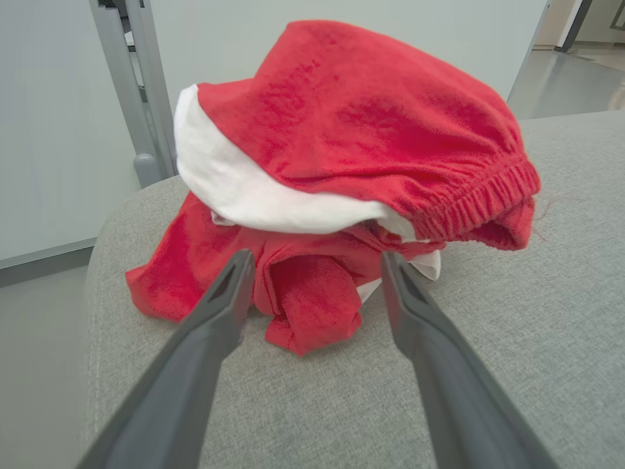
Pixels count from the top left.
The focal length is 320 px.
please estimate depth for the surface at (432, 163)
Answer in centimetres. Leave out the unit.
12.0
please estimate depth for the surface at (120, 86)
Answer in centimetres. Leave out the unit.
50.4
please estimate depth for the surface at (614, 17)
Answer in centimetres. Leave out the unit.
316.6
